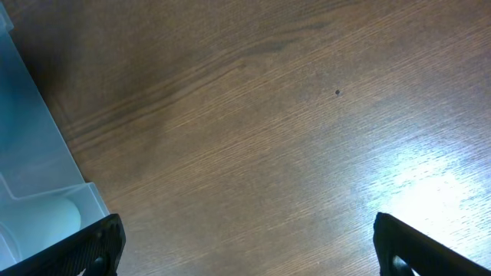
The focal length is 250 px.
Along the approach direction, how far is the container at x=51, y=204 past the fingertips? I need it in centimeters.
That'd be 13.4 centimeters.
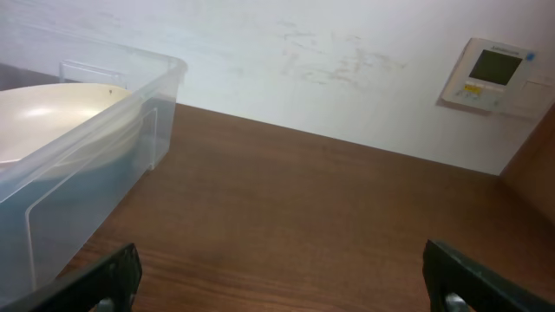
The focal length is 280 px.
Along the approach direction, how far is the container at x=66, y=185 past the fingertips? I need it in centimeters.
That'd be 11.3 centimeters.
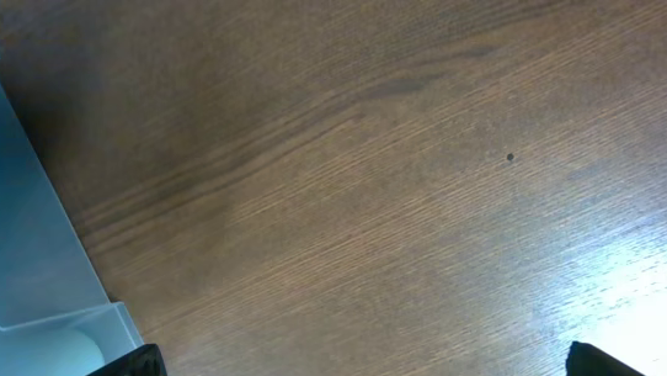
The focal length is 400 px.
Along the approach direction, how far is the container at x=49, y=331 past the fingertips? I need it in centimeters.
That'd be 13.2 centimeters.
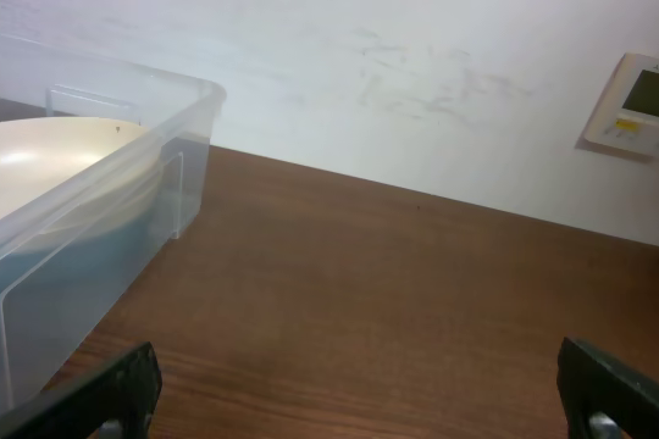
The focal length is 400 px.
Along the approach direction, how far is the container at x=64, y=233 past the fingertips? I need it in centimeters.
That'd be 11.7 centimeters.
